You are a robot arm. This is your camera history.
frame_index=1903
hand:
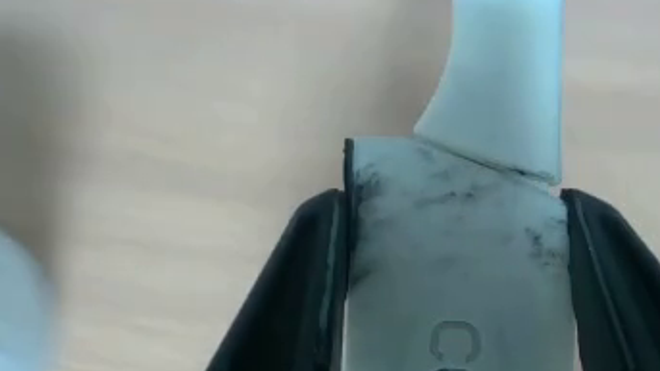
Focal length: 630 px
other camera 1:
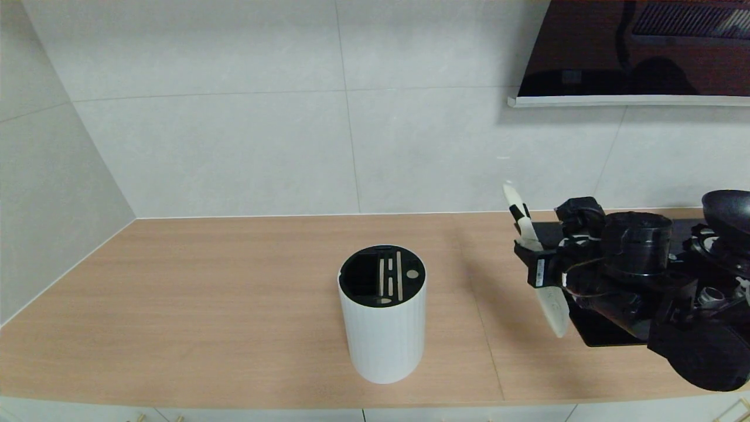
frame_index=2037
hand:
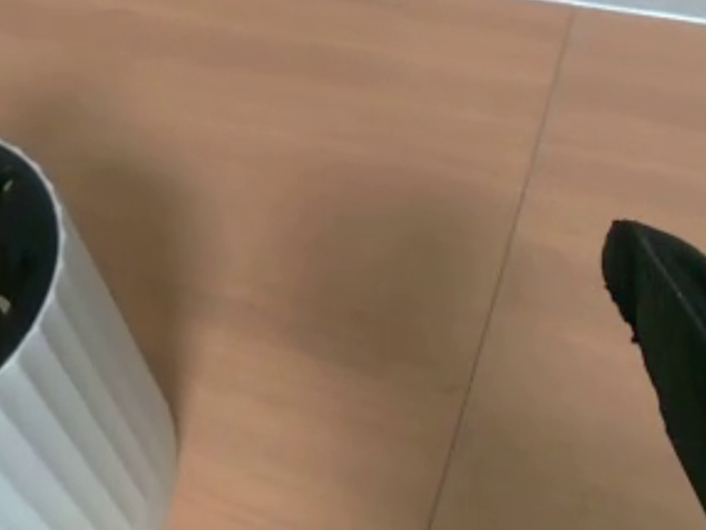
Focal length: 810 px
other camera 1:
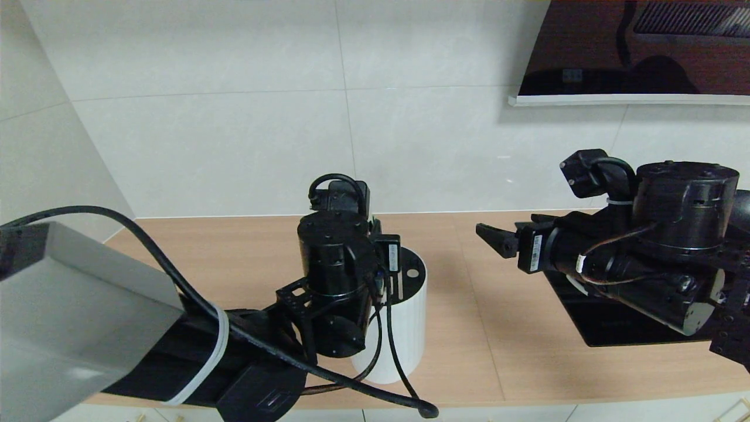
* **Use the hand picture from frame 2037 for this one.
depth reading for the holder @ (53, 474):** 30.3cm.
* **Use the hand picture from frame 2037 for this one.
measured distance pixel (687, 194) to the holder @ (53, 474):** 44.2cm.
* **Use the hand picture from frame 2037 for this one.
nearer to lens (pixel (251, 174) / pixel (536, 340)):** Pixel (536, 340).
